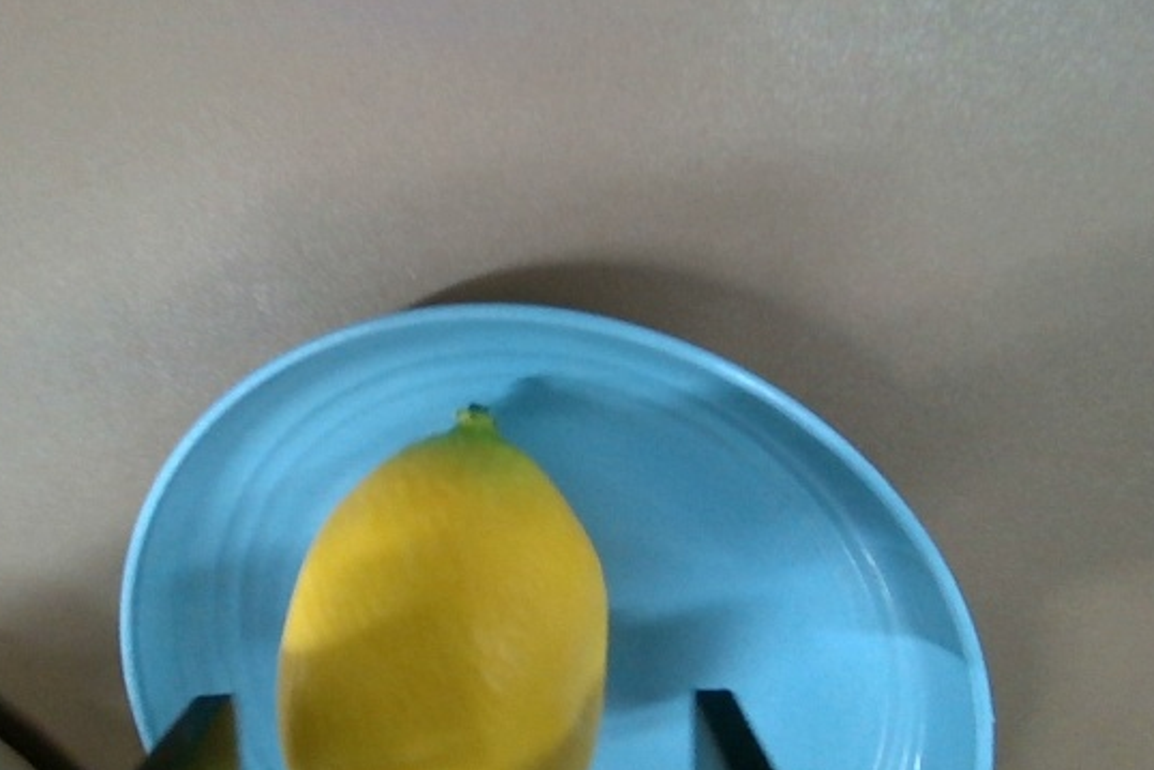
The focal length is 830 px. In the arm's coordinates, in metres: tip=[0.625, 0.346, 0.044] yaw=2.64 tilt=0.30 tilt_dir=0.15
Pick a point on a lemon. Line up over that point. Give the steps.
Lemon: pixel (442, 661)
Where the gripper would land: (467, 708)
Gap right in the image ~ 0.002 m
Gap up in the image ~ 0.022 m
Image right, in the arm's axes = (cos(yaw), sin(yaw)) = (cos(2.64), sin(2.64)) = (-0.877, 0.481)
Image up, in the arm's axes = (-sin(yaw), cos(yaw)) = (-0.481, -0.877)
Move = gap right * image right + gap up * image up = 0.002 * (-0.877, 0.481) + 0.022 * (-0.481, -0.877) = (-0.012, -0.018) m
Target = tip + move = (0.625, 0.346) + (-0.012, -0.018) = (0.613, 0.328) m
Length of the move = sqrt((-0.012)**2 + (-0.018)**2) = 0.022 m
Already lined up (within 0.02 m)? 0.022 >= 0.02, so no
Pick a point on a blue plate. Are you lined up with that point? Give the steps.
Blue plate: pixel (777, 575)
Where the gripper would land: (467, 708)
Gap right in the image ~ 0.059 m
Gap up in the image ~ 0.020 m
Image right, in the arm's axes = (cos(yaw), sin(yaw)) = (cos(2.64), sin(2.64)) = (-0.877, 0.481)
Image up, in the arm's axes = (-sin(yaw), cos(yaw)) = (-0.481, -0.877)
Move = gap right * image right + gap up * image up = 0.059 * (-0.877, 0.481) + 0.020 * (-0.481, -0.877) = (-0.061, 0.011) m
Target = tip + move = (0.625, 0.346) + (-0.061, 0.011) = (0.564, 0.357) m
Length of the move = sqrt((-0.061)**2 + 0.011**2) = 0.062 m
Lined up (within 0.02 m)? 0.062 >= 0.02, so no
